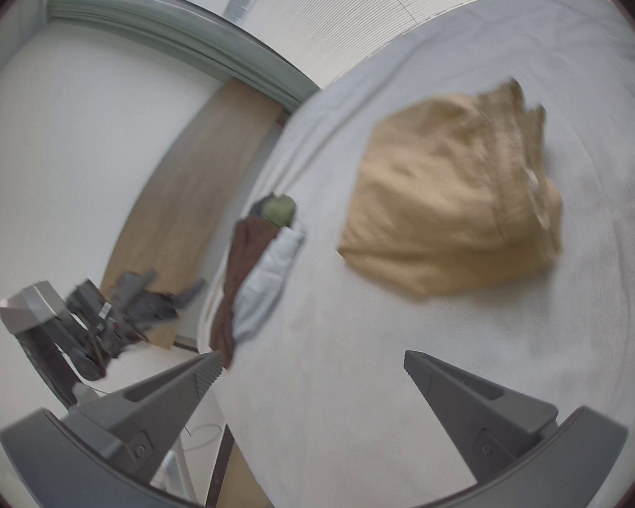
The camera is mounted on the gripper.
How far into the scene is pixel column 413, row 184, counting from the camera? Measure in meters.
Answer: 0.167 m
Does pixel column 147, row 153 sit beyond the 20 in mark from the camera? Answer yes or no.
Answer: yes
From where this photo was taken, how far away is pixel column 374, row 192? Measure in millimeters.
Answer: 216 mm
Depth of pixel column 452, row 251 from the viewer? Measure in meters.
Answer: 0.141 m
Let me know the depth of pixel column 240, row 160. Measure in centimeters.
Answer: 93.1 cm
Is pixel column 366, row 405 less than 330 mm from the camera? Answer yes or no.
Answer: yes
